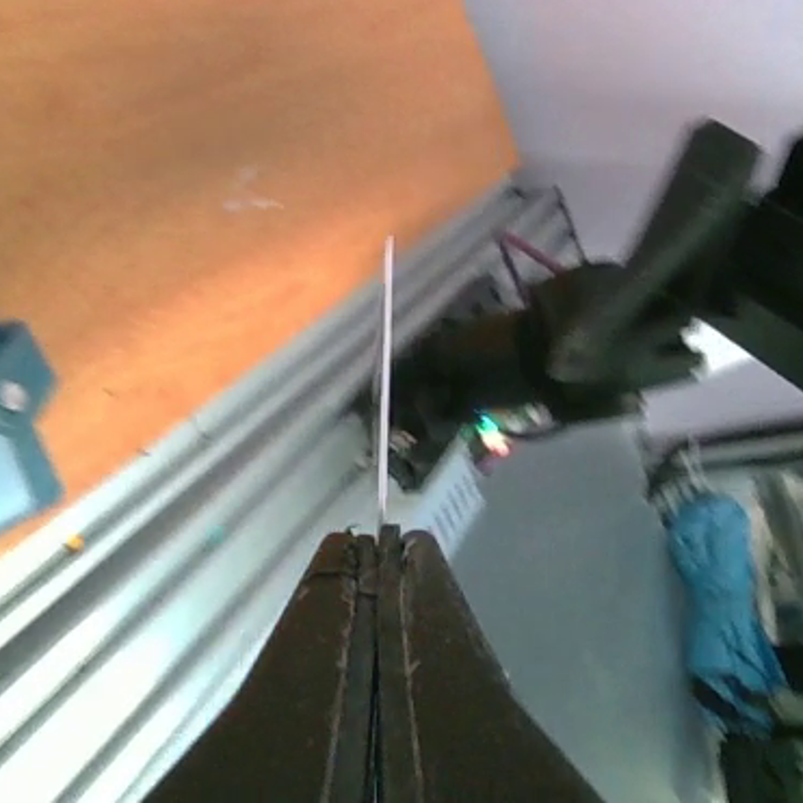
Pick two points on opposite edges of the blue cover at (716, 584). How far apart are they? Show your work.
Physical size ≈ 21.3 cm
Edge pixels: (697, 498), (750, 734)
Size in the image = sqrt((750 - 697)^2 + (734 - 498)^2) = 242 px
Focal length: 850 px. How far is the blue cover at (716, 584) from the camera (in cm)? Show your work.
Distance = focal length * physical size / size in the image = 850 * 21.3 / 242 = 74.8 cm
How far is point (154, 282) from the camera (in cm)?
36.2
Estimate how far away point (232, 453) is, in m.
0.380
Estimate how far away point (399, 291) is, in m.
0.520
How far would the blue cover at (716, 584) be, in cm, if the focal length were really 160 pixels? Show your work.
Distance = focal length * physical size / size in the image = 160 * 21.3 / 242 = 14.1 cm
